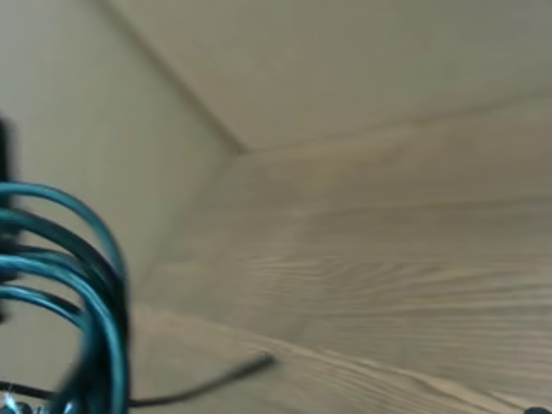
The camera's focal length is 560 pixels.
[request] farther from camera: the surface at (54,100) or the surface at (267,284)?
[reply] The surface at (54,100).
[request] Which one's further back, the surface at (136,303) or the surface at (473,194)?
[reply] The surface at (136,303).
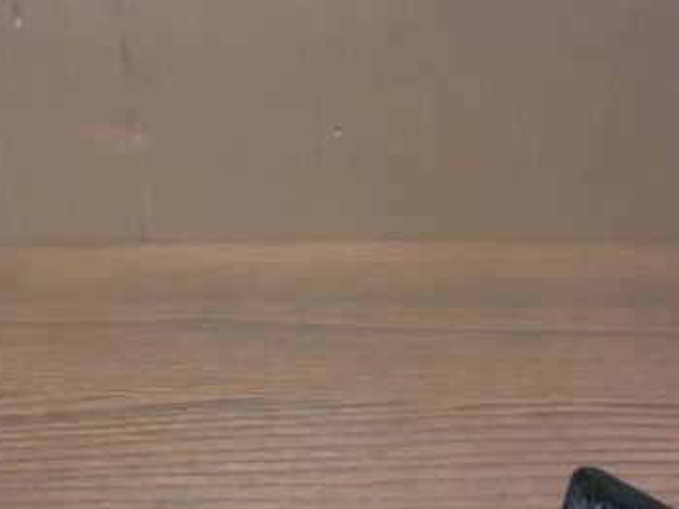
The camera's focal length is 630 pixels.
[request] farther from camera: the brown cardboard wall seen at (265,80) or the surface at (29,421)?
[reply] The brown cardboard wall seen at (265,80).
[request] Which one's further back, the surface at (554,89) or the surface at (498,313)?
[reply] The surface at (554,89).
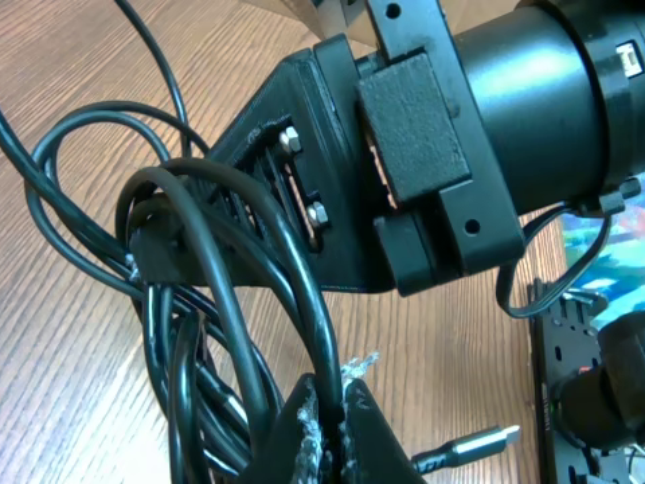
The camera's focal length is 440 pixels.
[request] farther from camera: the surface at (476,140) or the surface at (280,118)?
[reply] The surface at (280,118).
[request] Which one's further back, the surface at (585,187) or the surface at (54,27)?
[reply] The surface at (54,27).
